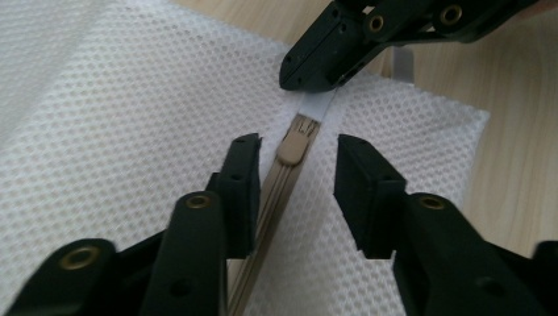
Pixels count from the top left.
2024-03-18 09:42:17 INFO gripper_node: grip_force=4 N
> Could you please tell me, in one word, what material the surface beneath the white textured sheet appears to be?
Wood
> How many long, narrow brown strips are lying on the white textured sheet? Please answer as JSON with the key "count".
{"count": 1}
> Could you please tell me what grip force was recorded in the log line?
The recorded grip force was 4 N.
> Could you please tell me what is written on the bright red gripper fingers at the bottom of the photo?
The gripper fingers at the bottom are actually black rather than bright red, and no writing can be seen on them.
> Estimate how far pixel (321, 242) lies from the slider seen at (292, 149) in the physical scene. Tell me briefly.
The distance of the slider seen at (292, 149) from pixel (321, 242) is about 0.043 m.
